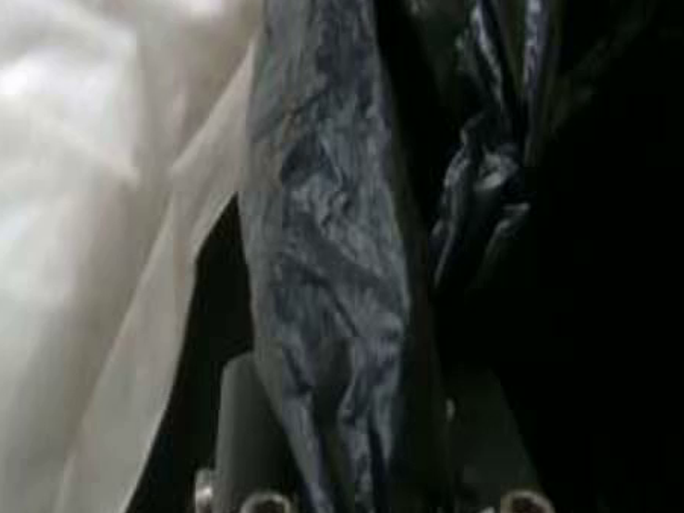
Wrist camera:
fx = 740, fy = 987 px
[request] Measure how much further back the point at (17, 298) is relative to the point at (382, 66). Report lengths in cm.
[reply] 12 centimetres
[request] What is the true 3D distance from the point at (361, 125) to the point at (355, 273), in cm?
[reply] 2 centimetres
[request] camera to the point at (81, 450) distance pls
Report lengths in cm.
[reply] 26 centimetres
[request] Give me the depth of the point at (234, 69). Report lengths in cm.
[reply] 41 centimetres
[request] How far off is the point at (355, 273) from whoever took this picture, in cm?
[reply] 11 centimetres
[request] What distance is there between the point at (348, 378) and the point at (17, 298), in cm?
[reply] 17 centimetres
